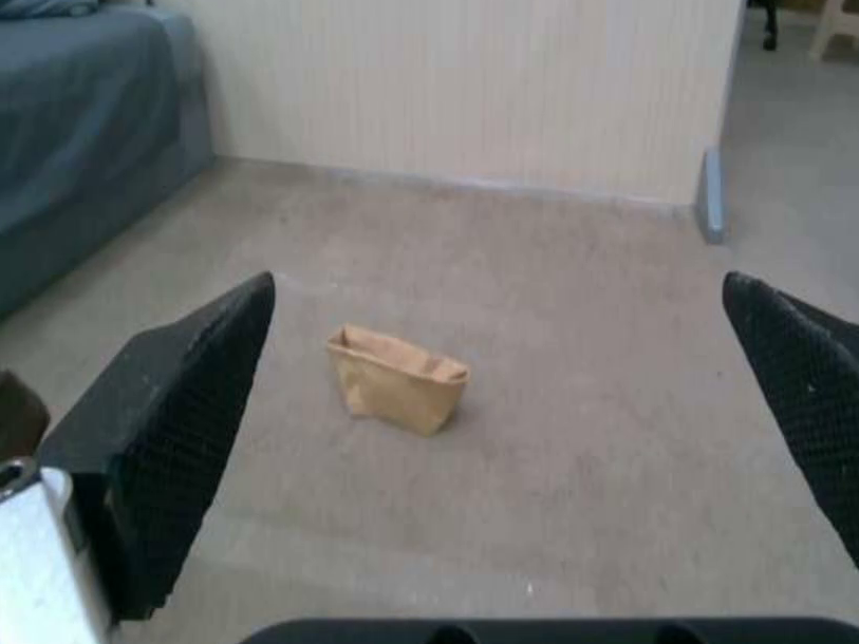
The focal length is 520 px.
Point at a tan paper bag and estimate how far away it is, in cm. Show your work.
Position in the image: (403, 385)
Opposite edges: (334, 364), (457, 401)
Apparent size = sqrt((457 - 334)**2 + (401 - 364)**2) = 128 px
Real size ~ 17.6 cm
Depth = focal length * real size / apparent size = 520 * 17.6 / 128 = 71.5 cm
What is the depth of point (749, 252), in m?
1.047
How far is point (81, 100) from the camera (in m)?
0.920
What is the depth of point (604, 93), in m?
1.126
